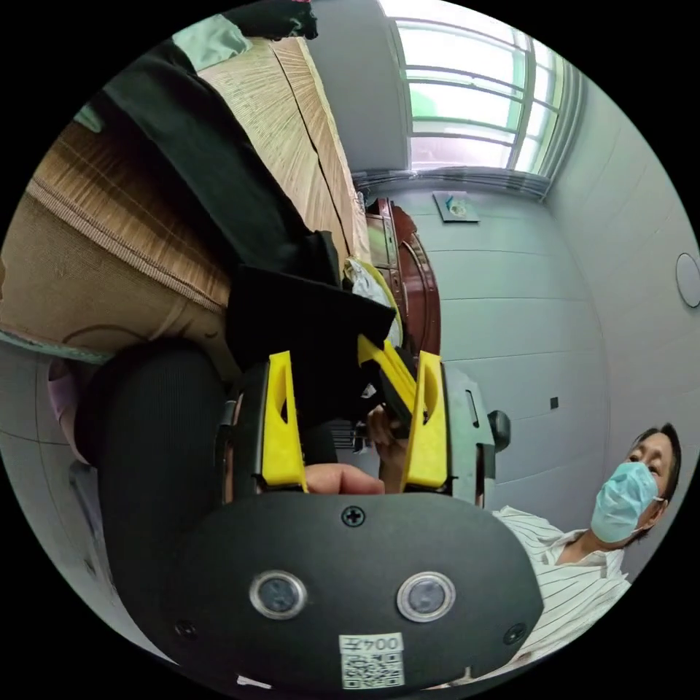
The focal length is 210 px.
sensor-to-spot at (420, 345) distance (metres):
1.8
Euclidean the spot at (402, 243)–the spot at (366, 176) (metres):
1.2
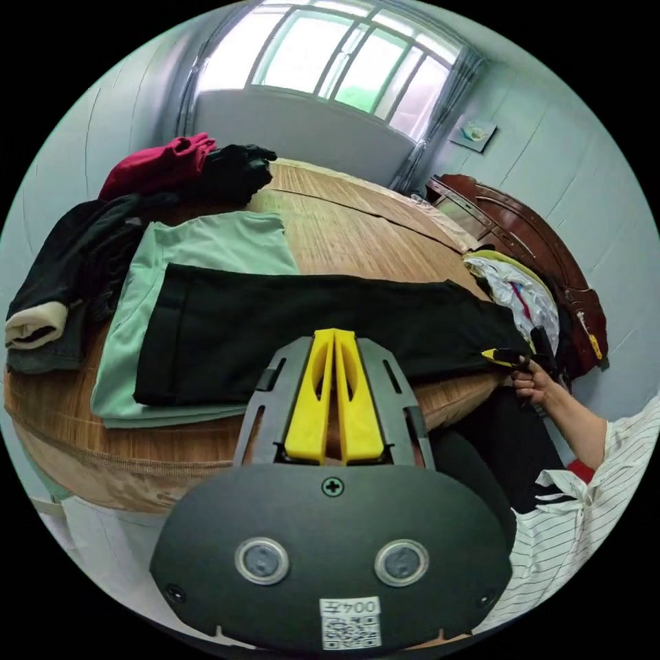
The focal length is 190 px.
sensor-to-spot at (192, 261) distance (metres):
0.3
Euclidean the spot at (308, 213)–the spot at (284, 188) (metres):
0.3
